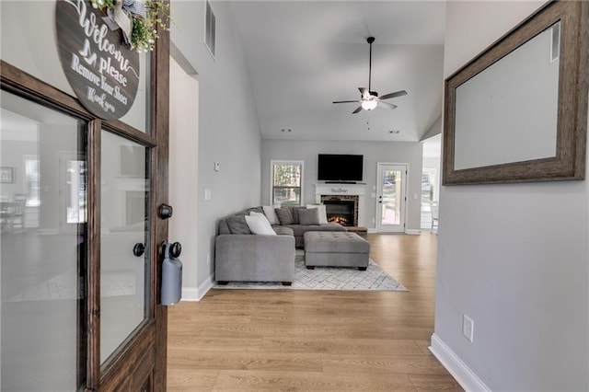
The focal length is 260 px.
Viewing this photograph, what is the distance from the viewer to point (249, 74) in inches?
213

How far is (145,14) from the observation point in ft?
2.56

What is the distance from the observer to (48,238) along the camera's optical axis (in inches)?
24.1

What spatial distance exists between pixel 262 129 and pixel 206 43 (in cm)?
437

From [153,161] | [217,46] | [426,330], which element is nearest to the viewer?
[153,161]

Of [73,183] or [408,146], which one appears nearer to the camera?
[73,183]

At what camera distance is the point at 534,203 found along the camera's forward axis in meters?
1.20

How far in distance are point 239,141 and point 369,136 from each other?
13.9ft

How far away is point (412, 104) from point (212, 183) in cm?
522

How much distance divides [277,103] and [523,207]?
18.6 feet

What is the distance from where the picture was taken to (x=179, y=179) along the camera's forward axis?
2.69m

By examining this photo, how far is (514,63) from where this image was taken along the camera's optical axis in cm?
132

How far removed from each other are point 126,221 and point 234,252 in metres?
2.34

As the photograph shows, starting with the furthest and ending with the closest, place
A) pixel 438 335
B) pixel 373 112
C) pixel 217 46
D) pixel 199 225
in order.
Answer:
pixel 373 112
pixel 217 46
pixel 199 225
pixel 438 335

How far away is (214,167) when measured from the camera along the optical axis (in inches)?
129

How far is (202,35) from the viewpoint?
2.72 m

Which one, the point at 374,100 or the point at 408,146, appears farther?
the point at 408,146

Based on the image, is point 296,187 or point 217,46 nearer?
point 217,46

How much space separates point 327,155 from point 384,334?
5.85 meters

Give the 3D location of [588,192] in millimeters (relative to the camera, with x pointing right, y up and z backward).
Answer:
(1095, 12, -985)

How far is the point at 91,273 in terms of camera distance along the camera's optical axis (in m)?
0.68

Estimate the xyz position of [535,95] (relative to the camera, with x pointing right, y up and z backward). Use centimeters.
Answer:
(110, 46, -121)

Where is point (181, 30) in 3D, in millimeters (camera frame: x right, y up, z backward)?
(-950, 1393, -2230)
